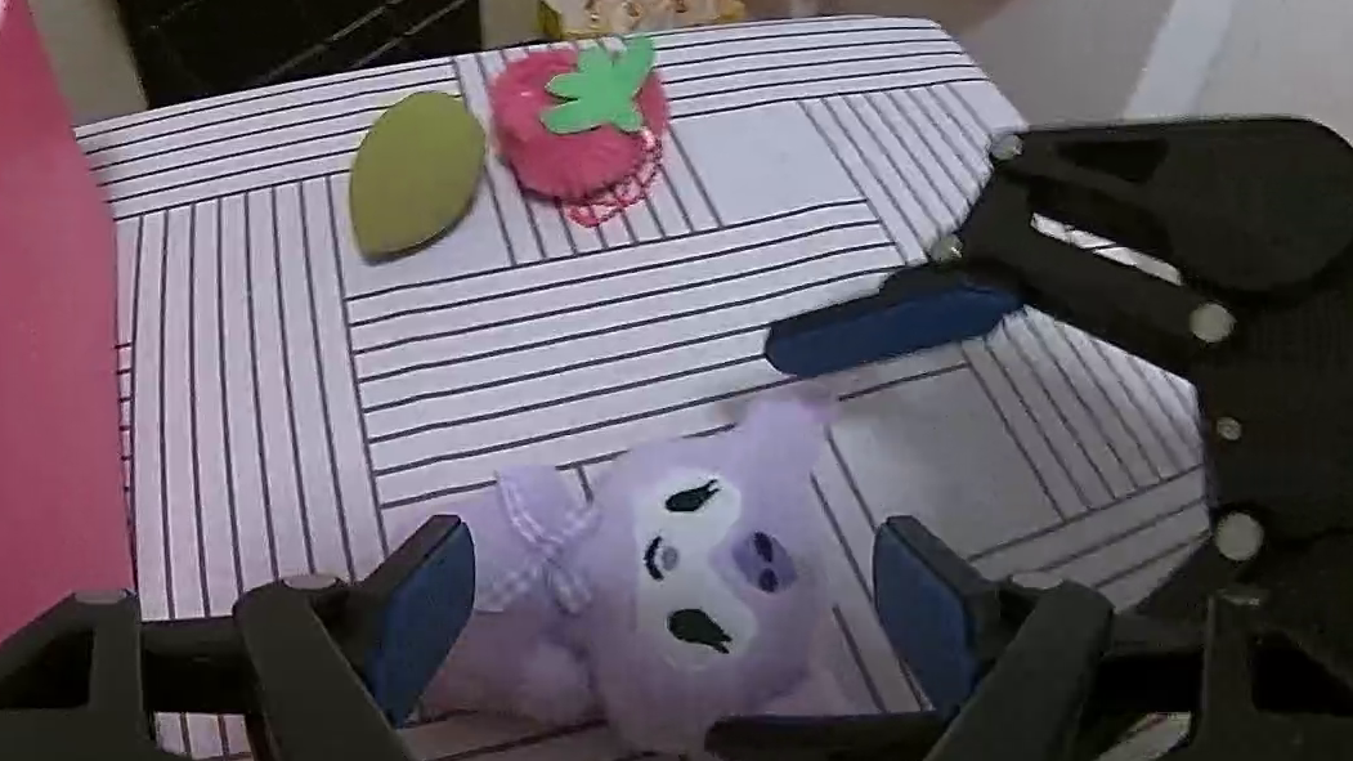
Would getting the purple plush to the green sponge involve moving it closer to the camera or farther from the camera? farther
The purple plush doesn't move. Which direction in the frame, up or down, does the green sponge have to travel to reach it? down
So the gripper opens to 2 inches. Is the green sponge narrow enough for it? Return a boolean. True
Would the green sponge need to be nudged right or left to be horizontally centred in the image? right
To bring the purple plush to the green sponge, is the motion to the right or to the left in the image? left
